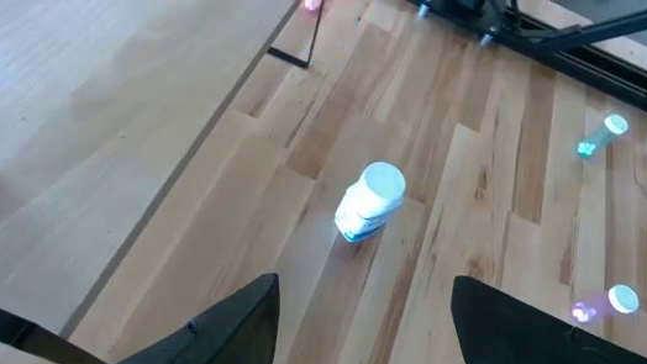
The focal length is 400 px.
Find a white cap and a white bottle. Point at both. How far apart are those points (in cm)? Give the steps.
White cap: at (624, 300), depth ≈ 37.9 cm
White bottle: at (372, 201), depth ≈ 34.6 cm
Difference across the image ≈ 26.2 cm
Depth difference = 37.9 − 34.6 = 3.3 cm
Distance = √(difference across the image² + depth difference²) = √(26.2² + 3.3²) = 26.4 cm
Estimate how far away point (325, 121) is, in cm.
46.9
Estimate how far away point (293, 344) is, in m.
0.35
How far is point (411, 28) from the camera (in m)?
0.58
